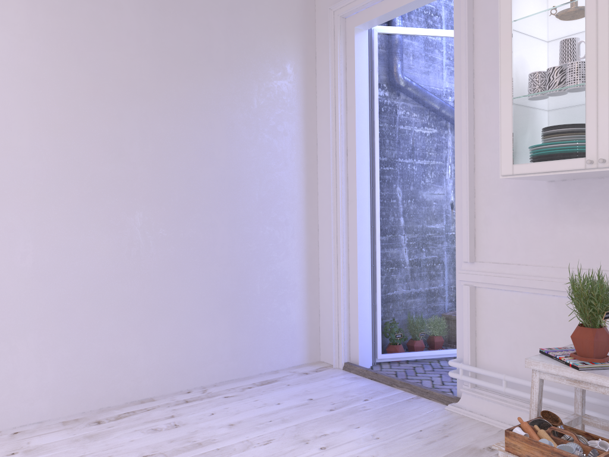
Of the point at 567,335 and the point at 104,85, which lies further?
the point at 104,85

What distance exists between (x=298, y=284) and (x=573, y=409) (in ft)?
6.48

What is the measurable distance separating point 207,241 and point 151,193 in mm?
476

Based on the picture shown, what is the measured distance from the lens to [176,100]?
3.28 m

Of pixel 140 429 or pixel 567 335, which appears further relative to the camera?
pixel 140 429

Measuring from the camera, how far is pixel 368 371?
3.54 metres

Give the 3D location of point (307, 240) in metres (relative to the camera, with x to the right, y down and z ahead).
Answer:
(0.02, 0.09, 3.89)

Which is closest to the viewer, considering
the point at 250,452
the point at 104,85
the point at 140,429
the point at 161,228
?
the point at 250,452

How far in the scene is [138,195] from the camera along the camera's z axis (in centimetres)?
314

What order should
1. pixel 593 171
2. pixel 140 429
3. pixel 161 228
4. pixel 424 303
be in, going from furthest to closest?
pixel 424 303 > pixel 161 228 > pixel 140 429 > pixel 593 171

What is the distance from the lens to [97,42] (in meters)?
2.99

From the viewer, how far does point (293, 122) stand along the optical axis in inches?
150

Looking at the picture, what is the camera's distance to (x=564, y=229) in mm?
2450

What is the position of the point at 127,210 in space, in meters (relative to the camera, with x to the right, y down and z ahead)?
(-1.04, -0.11, 3.10)

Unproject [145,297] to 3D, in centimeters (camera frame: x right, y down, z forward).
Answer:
(-96, 41, 317)

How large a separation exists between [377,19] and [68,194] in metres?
2.24

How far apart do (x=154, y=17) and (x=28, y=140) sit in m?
1.06

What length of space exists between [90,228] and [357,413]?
5.94 feet

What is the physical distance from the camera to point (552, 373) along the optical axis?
193 cm

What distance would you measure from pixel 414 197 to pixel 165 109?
6.04 ft

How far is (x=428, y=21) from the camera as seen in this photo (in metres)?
4.34

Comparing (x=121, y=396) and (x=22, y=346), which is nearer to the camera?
(x=22, y=346)

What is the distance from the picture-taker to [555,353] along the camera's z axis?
1996 millimetres
